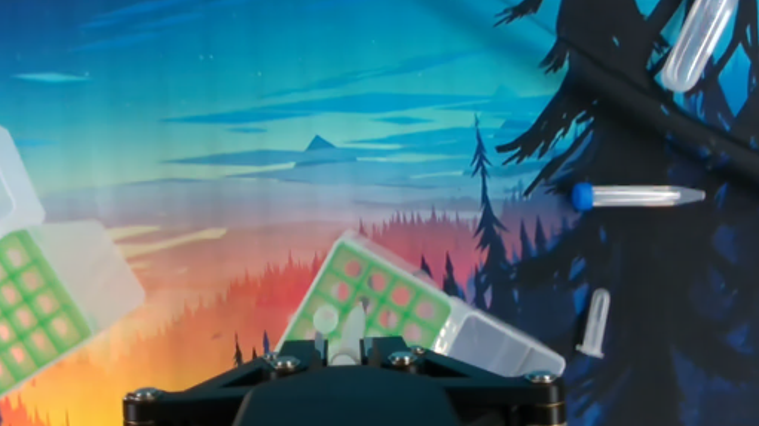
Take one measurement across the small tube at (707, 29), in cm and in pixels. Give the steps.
Physical span ~ 2.8 cm
Opposite edges: (687, 19), (720, 36)
Span in pixels = sqrt((720 - 687)**2 + (36 - 19)**2) = 37 px
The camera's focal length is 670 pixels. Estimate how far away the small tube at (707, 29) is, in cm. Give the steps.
Distance from the camera = focal length * physical span / span in pixels = 670 * 2.8 / 37 = 50.7 cm
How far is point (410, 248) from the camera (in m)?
0.56
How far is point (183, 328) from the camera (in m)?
0.57
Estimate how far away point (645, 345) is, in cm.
56.0
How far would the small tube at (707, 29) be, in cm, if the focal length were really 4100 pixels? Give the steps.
Distance from the camera = focal length * physical span / span in pixels = 4100 * 2.8 / 37 = 310.3 cm
